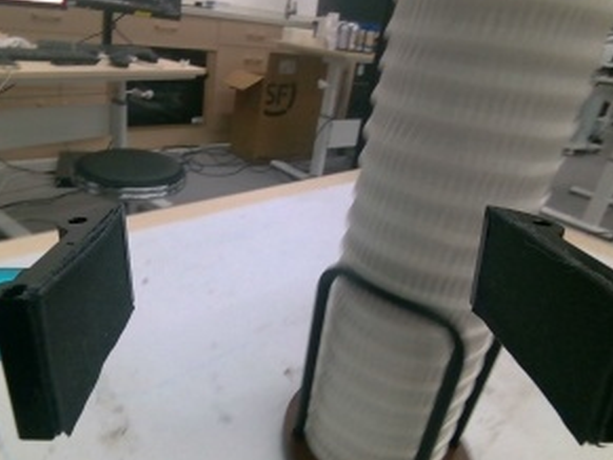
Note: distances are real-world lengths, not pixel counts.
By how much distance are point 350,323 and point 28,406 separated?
0.531ft

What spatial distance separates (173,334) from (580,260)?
0.302 meters

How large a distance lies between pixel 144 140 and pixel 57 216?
41.01 inches

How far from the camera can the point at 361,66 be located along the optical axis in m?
2.554

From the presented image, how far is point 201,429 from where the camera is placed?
0.861 feet

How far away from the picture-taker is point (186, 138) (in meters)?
2.911

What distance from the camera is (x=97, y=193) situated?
45.60 inches

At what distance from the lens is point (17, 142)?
1668 mm

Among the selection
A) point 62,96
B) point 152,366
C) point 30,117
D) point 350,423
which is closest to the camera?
point 350,423

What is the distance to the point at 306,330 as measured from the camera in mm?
370

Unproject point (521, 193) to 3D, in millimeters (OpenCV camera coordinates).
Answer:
(78, -14, 176)

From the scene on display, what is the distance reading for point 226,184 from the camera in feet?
7.898

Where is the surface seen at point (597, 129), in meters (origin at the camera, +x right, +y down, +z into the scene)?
(2.953, -1.027, 4.945)

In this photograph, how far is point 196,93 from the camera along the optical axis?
2862mm

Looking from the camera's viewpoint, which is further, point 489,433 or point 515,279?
point 489,433

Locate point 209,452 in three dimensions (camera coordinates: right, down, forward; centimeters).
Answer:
(-5.4, 12.4, 25.0)

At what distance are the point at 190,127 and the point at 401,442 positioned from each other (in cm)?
289.6

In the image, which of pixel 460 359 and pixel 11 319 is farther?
pixel 460 359

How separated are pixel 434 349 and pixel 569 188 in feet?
12.235

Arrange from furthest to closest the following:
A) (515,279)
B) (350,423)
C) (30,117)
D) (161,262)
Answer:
(30,117) > (161,262) > (350,423) > (515,279)

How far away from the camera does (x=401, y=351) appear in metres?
0.201

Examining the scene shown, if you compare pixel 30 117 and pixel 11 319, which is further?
pixel 30 117

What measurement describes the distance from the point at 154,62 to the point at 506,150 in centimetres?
174.3
